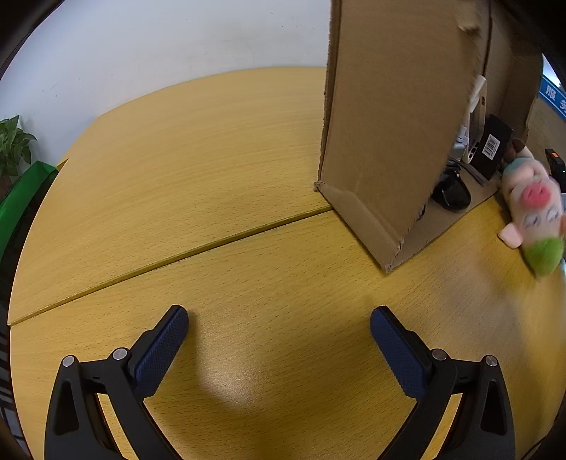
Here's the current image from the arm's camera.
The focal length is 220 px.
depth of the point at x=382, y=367 about 0.10 meters
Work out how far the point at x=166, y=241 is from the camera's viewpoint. about 0.15 meters
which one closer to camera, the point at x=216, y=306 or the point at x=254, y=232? the point at x=216, y=306
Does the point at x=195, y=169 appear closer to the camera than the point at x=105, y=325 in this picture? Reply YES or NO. NO
